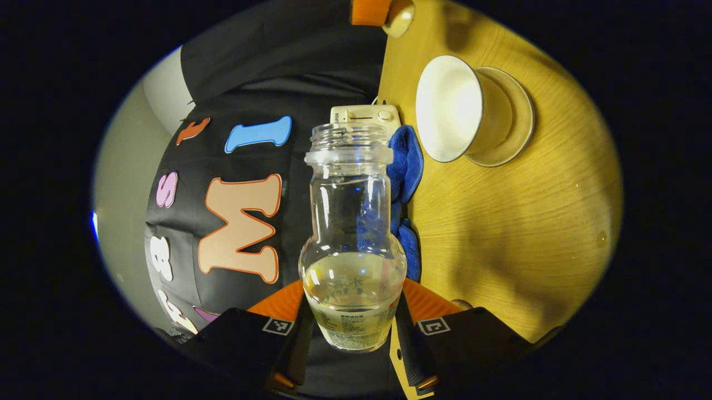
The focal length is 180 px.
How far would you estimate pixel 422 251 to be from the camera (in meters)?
0.255

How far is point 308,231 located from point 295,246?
0.061 metres

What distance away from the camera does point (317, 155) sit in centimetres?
7.5

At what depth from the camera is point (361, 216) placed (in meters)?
0.080

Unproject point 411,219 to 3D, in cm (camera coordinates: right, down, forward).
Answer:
(10.0, 3.1, 30.7)

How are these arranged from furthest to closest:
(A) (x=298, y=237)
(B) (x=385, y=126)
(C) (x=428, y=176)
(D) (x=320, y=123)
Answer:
1. (D) (x=320, y=123)
2. (A) (x=298, y=237)
3. (B) (x=385, y=126)
4. (C) (x=428, y=176)

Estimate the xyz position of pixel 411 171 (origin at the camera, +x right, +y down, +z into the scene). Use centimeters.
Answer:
(8.9, -5.8, 26.9)

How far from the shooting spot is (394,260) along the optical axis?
0.085m

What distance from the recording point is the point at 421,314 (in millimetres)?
76

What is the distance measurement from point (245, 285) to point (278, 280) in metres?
0.118

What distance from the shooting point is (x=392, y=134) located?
0.306 m

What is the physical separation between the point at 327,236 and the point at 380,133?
6.0 cm

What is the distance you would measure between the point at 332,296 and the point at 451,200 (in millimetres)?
166

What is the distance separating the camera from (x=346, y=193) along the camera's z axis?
0.077 metres

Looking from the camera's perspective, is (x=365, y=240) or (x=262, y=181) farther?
(x=262, y=181)

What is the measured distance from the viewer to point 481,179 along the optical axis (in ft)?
0.415

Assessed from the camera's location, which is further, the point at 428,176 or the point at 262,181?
the point at 262,181

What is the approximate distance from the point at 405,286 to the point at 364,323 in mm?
47

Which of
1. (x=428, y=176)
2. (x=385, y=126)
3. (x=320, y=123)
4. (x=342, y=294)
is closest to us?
(x=342, y=294)

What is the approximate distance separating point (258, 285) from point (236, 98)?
0.918m

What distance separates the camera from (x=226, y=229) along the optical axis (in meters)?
0.431

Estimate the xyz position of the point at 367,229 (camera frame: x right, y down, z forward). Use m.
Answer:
(0.005, 0.014, 0.082)
